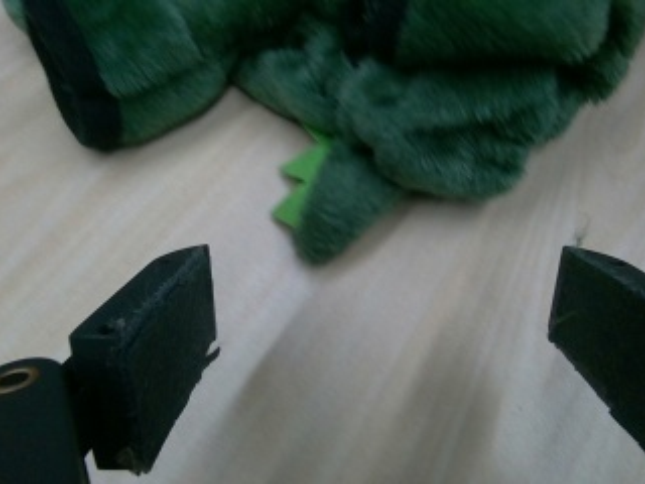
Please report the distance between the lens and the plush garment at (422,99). 12.3 centimeters
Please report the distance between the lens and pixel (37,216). 14.7 centimeters
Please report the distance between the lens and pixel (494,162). 12.6 centimeters
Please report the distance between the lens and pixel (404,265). 13.5 centimeters
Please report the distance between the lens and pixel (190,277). 8.0 centimeters
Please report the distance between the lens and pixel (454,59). 12.1 centimeters
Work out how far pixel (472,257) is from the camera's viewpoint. 13.5 centimeters
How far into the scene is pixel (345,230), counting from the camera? 13.1 centimeters
